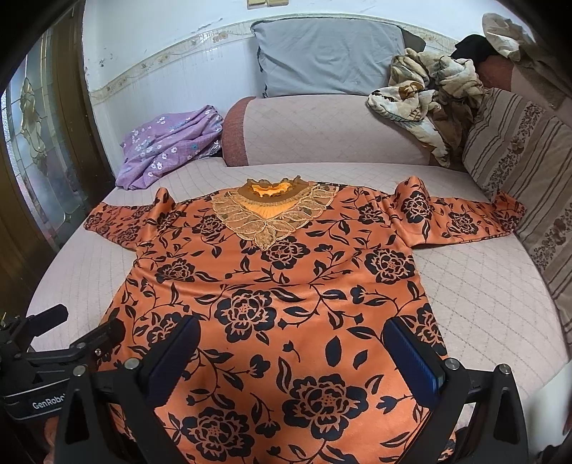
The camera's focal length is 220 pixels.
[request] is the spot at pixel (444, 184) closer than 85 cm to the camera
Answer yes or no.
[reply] yes
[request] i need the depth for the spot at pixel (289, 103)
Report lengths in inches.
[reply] 24.1 in
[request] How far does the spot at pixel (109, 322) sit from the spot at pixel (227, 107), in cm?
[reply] 98.4 cm
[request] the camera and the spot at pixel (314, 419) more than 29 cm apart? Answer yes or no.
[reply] no
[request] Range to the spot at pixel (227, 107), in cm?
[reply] 80.6 cm
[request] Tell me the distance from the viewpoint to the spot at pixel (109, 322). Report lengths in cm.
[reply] 11.0 cm
